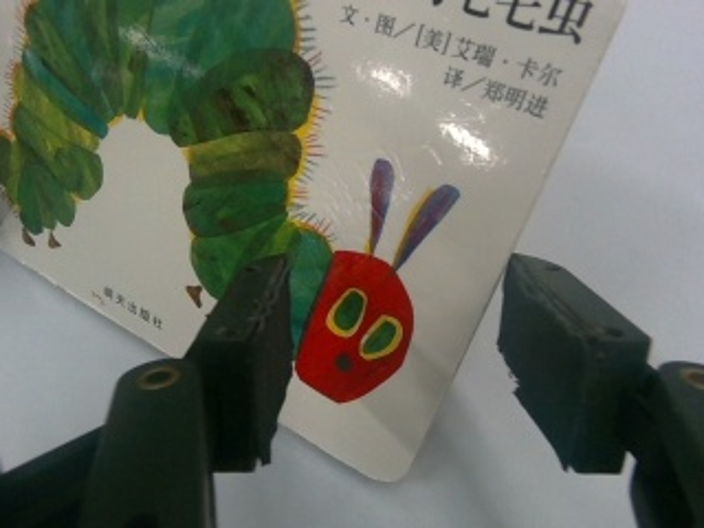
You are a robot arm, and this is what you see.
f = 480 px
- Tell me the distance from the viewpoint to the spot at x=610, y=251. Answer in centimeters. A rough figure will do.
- 16 centimeters
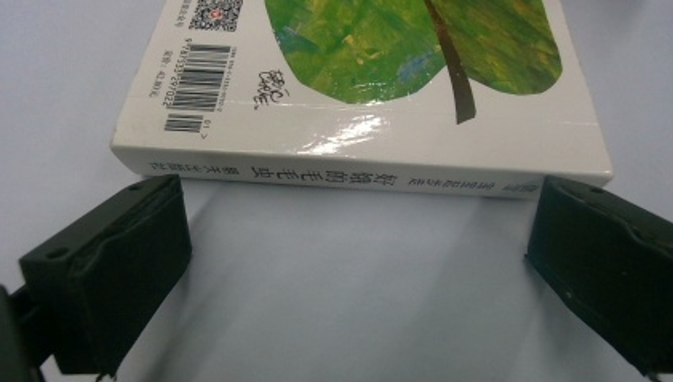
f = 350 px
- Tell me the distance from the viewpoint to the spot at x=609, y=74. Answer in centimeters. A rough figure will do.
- 12 centimeters
